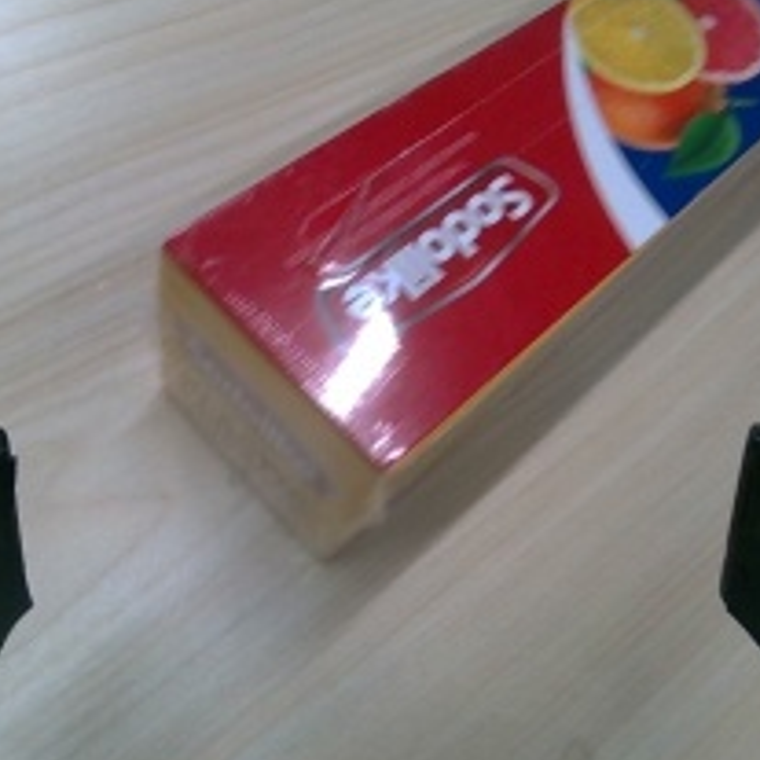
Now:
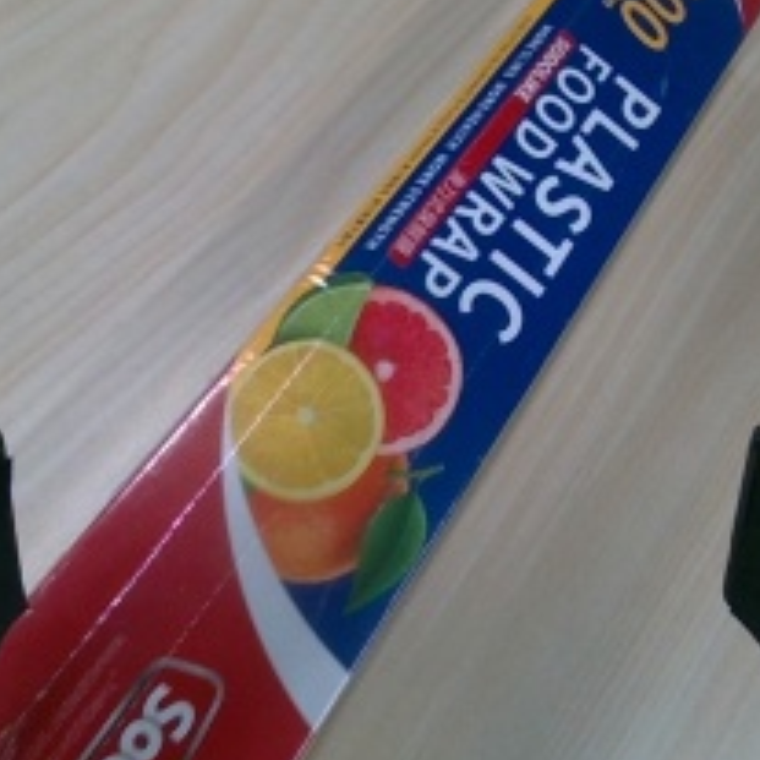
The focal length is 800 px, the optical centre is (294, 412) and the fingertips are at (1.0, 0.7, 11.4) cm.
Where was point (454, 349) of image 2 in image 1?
out of view
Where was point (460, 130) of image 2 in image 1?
out of view
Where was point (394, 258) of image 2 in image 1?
out of view
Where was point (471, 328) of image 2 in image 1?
out of view
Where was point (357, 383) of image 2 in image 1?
[682, 25]
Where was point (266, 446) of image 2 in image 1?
[602, 43]
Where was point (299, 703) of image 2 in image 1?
[622, 229]
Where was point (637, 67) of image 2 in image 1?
out of view
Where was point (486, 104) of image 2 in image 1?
out of view
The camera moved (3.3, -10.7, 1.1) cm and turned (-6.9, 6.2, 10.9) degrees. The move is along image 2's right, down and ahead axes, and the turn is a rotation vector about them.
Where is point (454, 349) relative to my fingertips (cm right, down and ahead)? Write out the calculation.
In image 1: out of view, so can't triangulate
Estimated depth ~ 15.5 cm
Right of the camera = (x - centre x) * depth / focal length = (454 - 294) * 15.5 / 800 = 3.1 cm
Down from the camera = (y - centre y) * depth / focal length = (349 - 412) * 15.5 / 800 = -1.2 cm
From the fingertips = (right, down, depth) - fingertips = (3.1, -1.2, 15.5) - (1.0, 0.7, 11.4) = (2.1, -1.9, 4.1) cm
Would the fingertips close on that exact spot? no
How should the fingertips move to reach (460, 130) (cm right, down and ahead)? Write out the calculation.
In image 1: out of view, so can't triangulate
Estimated depth ~ 17.3 cm
Right of the camera = (x - centre x) * depth / focal length = (460 - 294) * 17.3 / 800 = 3.6 cm
Down from the camera = (y - centre y) * depth / focal length = (130 - 412) * 17.3 / 800 = -6.1 cm
From the fingertips = (right, down, depth) - fingertips = (3.6, -6.1, 17.3) - (1.0, 0.7, 11.4) = (2.6, -6.8, 5.9) cm
Would the fingertips close on that exact spot? no
